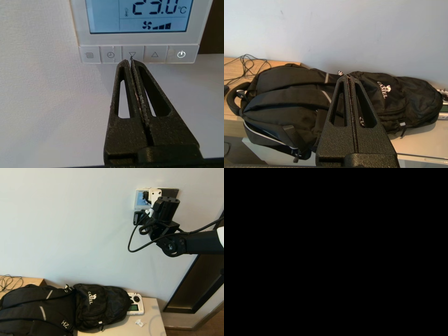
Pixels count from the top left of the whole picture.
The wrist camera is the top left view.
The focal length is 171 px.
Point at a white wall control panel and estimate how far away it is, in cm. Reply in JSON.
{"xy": [139, 41], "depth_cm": 11.9}
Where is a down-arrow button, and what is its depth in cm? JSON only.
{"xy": [134, 51], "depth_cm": 12.4}
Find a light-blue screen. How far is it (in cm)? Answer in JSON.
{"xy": [138, 4], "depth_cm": 10.5}
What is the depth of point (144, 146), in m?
0.067
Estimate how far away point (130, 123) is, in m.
0.077
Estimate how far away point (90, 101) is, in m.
0.183
